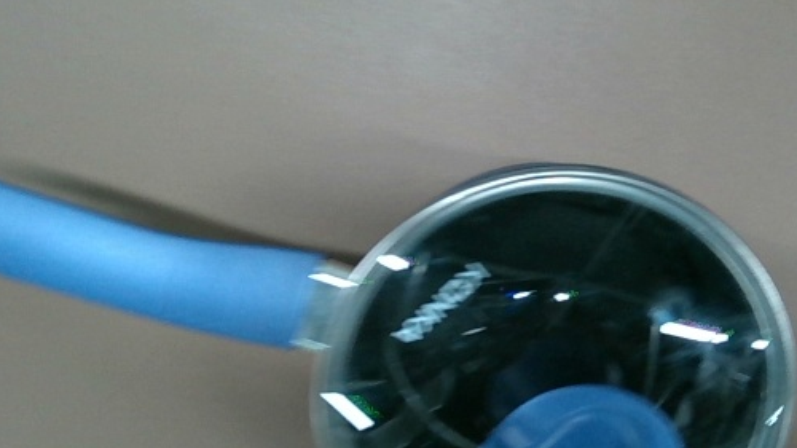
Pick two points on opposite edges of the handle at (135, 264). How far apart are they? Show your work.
Actual span ≈ 2.9 cm
Opposite edges: (125, 310), (144, 228)
Span in the image = √((144 − 125)² + (310 − 228)²) = 84 px
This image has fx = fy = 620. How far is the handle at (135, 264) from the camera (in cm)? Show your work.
Distance = focal length × actual span / span in the image = 620 × 2.9 / 84 = 21.4 cm
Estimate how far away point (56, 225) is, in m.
0.198
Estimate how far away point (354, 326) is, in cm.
21.9
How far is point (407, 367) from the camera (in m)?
0.233
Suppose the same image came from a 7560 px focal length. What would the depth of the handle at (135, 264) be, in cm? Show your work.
Distance = focal length × actual span / span in the image = 7560 × 2.9 / 84 = 261.0 cm
